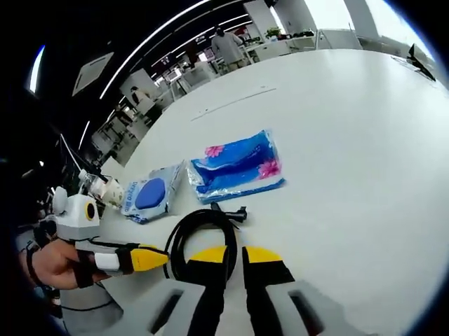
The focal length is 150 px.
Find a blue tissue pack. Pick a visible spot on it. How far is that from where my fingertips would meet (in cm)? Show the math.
Where the fingertips would meet: pixel (244, 236), depth: about 12.8 cm
Blue tissue pack: pixel (235, 168), depth: about 21.0 cm
Ahead = object depth - fingertip depth = 21.0 - 12.8 = 8.2 cm
Right of the fingertips: about -0.6 cm
Down from the fingertips: about -6.6 cm
Straight-line distance = sqrt(ahead^2 + right^2 + down^2) = sqrt(8.2^2 + (-0.6)^2 + (-6.6)^2) = 10.5 cm
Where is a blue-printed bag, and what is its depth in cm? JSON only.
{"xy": [149, 196], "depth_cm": 28.2}
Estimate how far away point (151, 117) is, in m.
2.77
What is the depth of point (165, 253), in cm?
16.6
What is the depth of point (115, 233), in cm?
29.7
